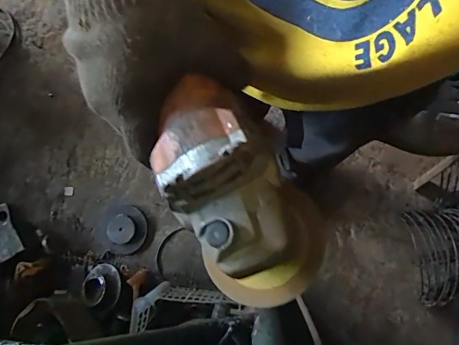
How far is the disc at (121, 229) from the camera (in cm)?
117.9
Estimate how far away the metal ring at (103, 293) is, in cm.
105.4
